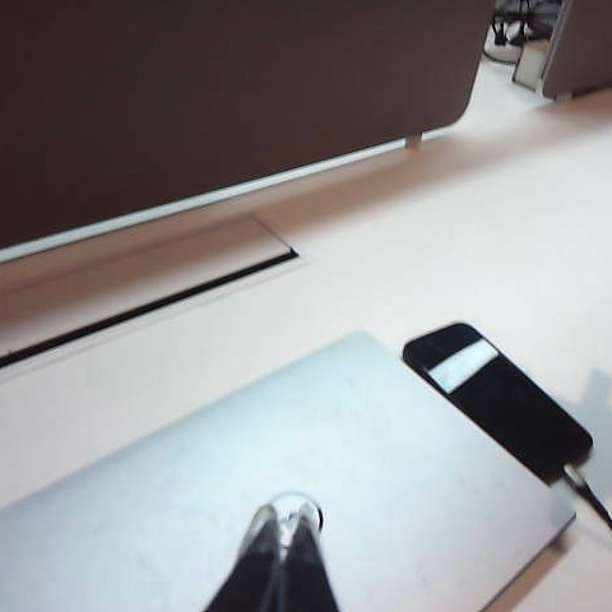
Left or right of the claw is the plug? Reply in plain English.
I'm going with right.
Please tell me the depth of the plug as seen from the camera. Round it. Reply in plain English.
17 inches.
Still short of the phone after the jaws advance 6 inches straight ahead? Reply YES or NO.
YES
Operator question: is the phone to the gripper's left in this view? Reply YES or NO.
NO
